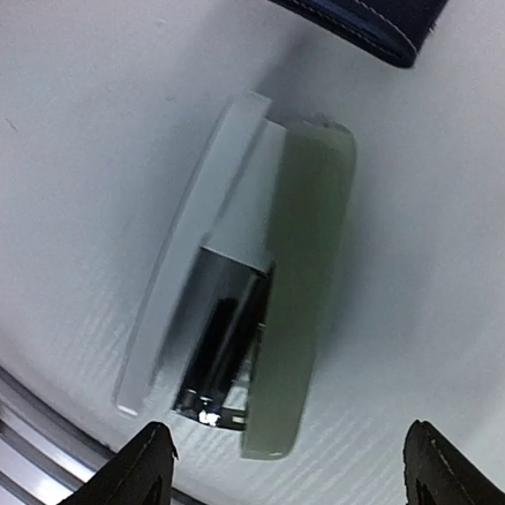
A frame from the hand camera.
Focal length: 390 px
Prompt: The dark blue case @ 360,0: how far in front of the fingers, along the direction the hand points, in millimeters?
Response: 62 mm or so.

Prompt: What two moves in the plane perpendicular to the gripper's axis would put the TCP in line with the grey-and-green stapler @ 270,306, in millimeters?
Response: Move the gripper 6 mm to the left and 29 mm up.

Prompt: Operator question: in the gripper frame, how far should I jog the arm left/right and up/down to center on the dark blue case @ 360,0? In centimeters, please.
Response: The in-plane displacement from the gripper axis to the dark blue case @ 360,0 amounts to 2 cm to the right and 11 cm up.

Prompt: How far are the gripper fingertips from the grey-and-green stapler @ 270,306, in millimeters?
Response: Approximately 36 mm.

